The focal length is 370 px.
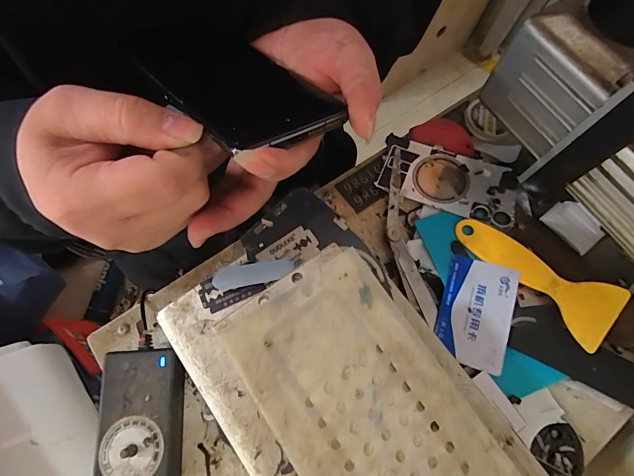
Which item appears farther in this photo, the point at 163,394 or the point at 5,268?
the point at 5,268

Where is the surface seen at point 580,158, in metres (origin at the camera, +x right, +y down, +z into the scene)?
(0.209, -0.063, 0.289)

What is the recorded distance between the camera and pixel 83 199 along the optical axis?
0.158m

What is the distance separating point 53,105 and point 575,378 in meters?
0.390

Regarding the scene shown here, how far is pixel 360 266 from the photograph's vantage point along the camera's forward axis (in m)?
0.187

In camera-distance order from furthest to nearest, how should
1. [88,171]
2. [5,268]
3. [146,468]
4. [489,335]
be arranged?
[5,268] > [489,335] > [146,468] > [88,171]

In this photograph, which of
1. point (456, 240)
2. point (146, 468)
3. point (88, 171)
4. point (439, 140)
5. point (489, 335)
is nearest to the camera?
point (88, 171)

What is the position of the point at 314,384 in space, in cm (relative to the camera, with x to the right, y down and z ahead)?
(-0.1, 6.7, 16.7)

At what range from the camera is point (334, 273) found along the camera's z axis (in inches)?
7.27

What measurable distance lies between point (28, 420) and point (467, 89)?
1821 mm

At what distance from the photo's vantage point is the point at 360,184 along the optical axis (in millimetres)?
348

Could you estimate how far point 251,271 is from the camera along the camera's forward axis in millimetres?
231

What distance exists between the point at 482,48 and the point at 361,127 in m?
1.741

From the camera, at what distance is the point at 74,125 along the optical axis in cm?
16.6

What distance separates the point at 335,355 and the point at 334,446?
0.124ft

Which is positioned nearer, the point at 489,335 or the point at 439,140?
the point at 489,335

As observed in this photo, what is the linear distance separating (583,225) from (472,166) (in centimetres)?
10.8

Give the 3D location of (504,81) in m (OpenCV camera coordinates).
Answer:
(0.149, -0.125, 0.291)

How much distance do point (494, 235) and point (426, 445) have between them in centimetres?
20.7

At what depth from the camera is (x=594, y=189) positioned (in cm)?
27.1

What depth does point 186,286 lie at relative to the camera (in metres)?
0.307

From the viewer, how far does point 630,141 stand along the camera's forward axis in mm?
245

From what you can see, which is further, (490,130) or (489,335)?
(490,130)
